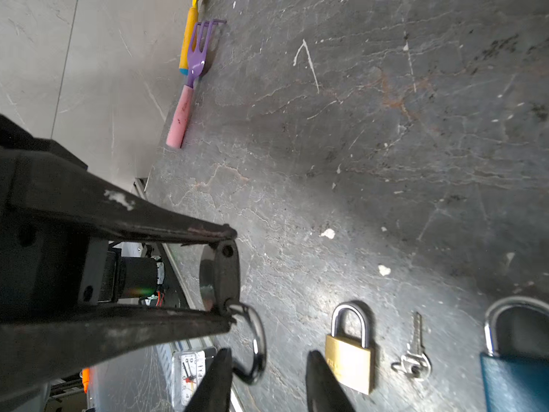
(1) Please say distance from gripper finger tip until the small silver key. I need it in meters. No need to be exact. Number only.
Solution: 0.11
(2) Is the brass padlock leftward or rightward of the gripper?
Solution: right
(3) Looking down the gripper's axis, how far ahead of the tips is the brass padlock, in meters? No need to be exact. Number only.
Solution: 0.05
